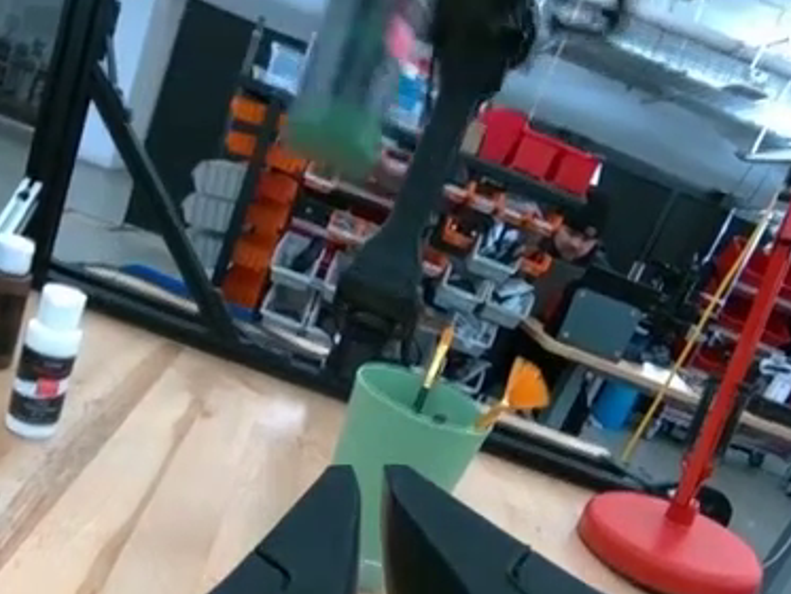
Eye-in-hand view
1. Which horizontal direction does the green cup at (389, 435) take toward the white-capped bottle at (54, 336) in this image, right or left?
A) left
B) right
A
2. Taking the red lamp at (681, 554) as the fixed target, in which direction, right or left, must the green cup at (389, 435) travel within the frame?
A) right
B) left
A
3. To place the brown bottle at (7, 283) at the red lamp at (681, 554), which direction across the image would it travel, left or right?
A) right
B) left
A
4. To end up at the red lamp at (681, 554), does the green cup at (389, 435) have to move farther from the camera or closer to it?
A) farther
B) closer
A
